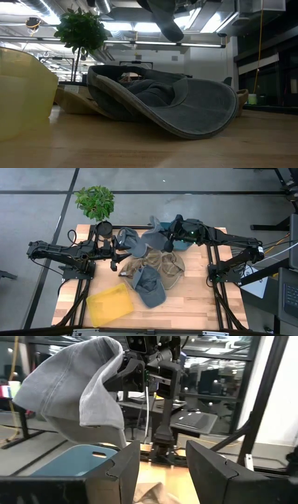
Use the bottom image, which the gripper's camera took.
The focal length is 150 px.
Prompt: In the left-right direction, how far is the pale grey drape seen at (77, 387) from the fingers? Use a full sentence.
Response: For the fingers to line up with the pale grey drape seen at (77, 387), the hand should shift 0.119 metres left.

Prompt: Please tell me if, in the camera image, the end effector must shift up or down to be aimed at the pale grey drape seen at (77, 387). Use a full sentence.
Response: To line up on the pale grey drape seen at (77, 387), the camera view shows the gripper should go up.

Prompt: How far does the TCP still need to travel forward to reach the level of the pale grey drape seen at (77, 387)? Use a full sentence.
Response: In the gripper's forward direction, the gap from the tips to the pale grey drape seen at (77, 387) measures 0.127 metres.

